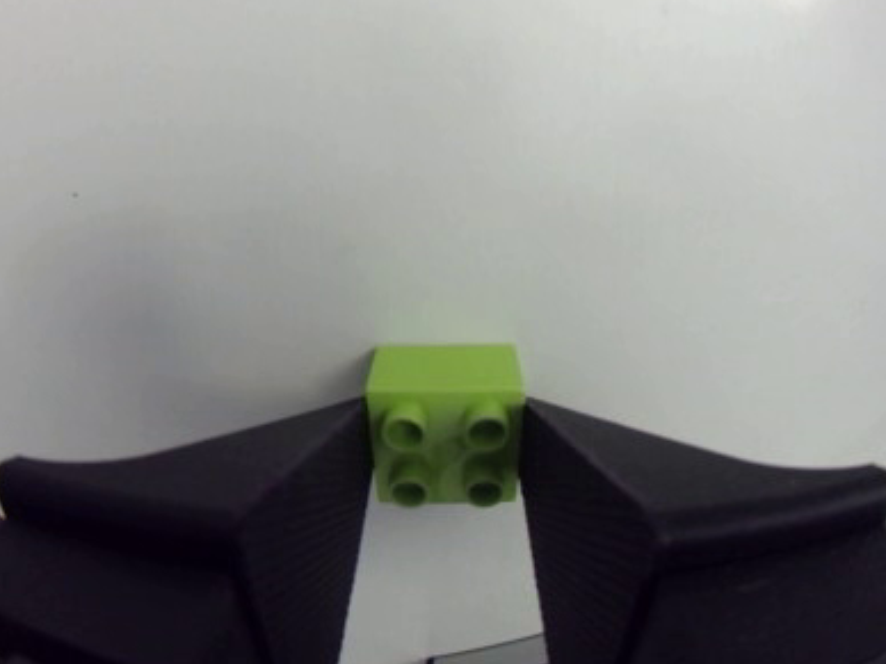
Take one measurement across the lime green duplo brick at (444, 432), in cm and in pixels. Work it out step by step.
Real span: about 3.5 cm
Endpoints: (444, 345), (444, 503)
Span in pixels = 503 - 345 = 158 px
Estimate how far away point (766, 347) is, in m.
0.116
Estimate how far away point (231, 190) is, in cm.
10.5
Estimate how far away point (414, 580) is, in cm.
14.5
